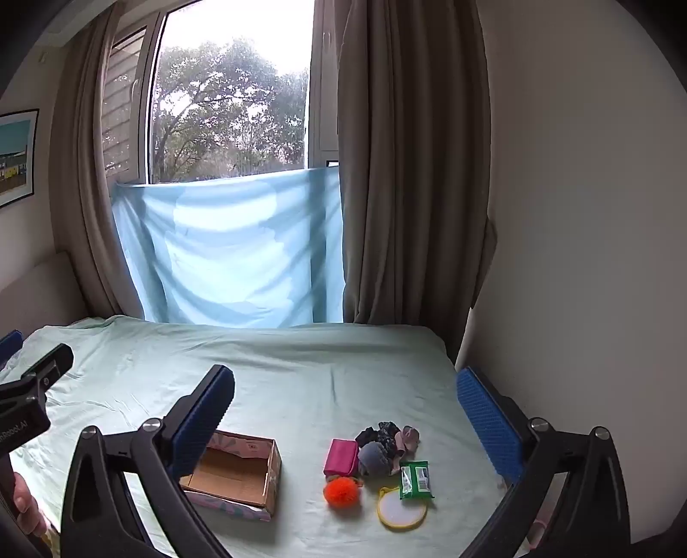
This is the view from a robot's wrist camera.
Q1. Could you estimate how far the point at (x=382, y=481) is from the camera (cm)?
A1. 48.4cm

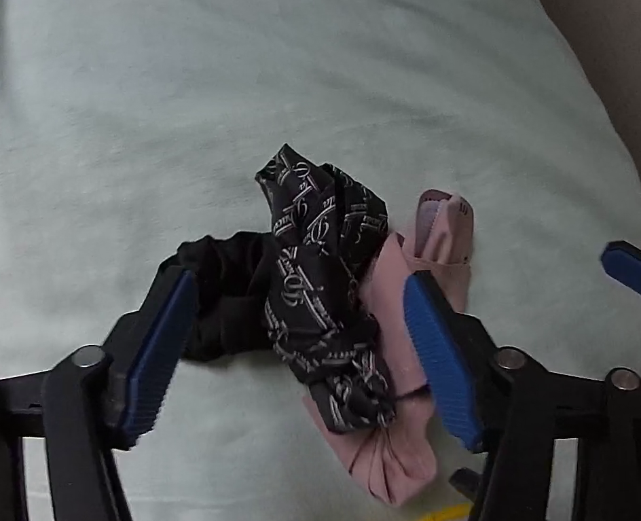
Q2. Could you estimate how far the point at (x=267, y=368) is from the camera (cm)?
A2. 18.4cm

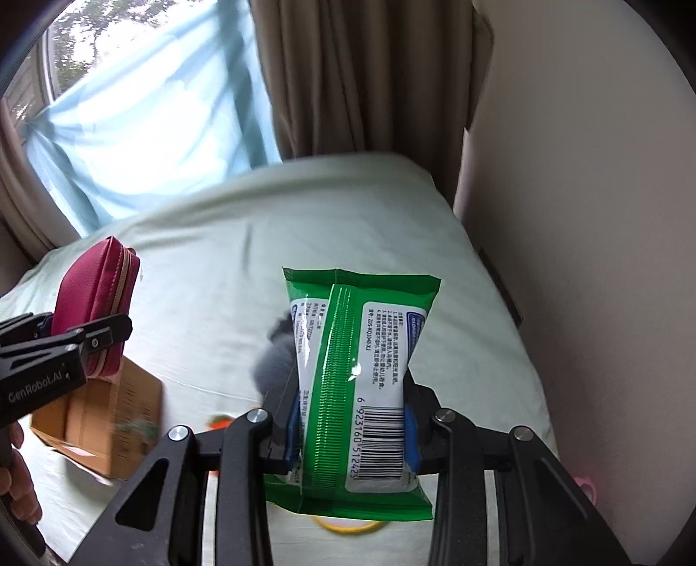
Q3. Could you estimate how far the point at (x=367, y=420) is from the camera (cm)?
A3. 8.3cm

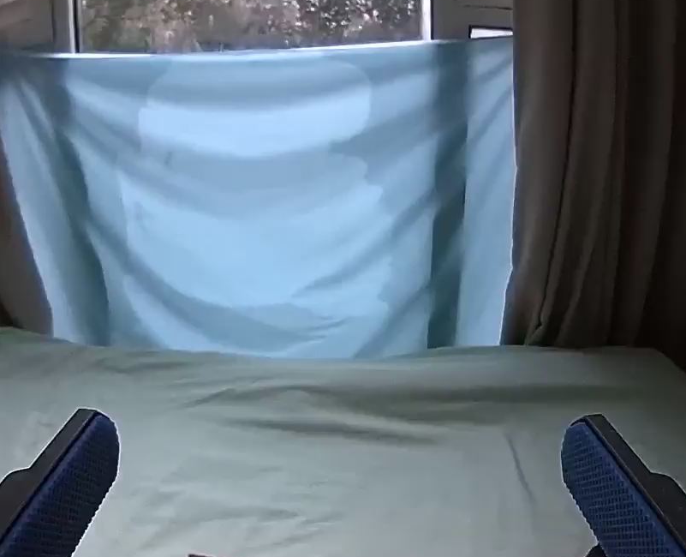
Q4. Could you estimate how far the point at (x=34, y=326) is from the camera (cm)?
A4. 119.1cm

